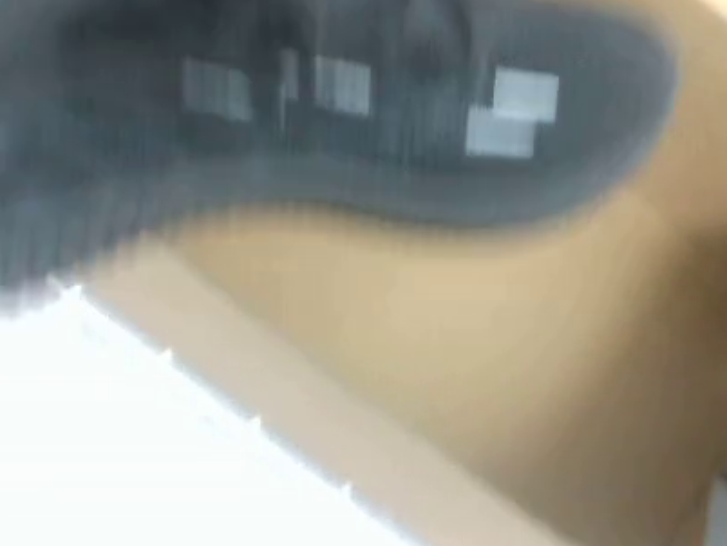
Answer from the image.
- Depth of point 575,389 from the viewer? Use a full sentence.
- Along the camera's viewing axis, point 575,389 is 49.2 cm out.
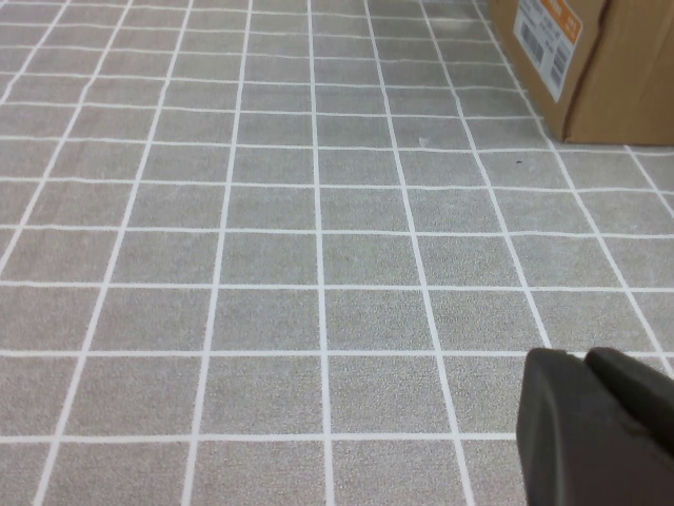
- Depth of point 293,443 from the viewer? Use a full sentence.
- Along the camera's viewing axis, point 293,443 is 23.7 cm out.
